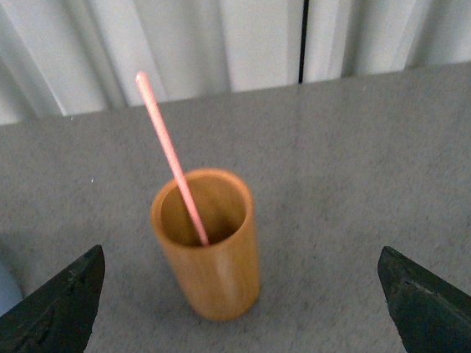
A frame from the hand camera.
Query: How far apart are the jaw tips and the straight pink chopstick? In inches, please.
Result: 7.4
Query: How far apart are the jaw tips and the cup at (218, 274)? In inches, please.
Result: 6.5
